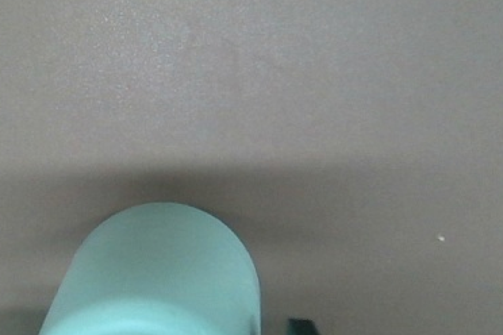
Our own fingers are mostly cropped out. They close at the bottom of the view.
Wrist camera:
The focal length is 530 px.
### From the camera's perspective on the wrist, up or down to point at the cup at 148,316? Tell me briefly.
Up, in its own frame.

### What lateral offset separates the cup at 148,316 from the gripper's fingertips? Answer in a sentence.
It comes to 0.4 cm to the right.

